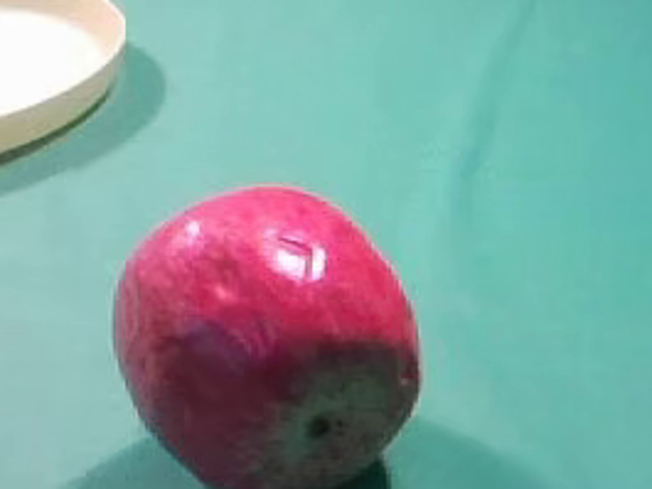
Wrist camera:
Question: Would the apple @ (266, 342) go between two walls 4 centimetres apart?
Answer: no

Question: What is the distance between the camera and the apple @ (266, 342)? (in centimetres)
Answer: 28.5 centimetres

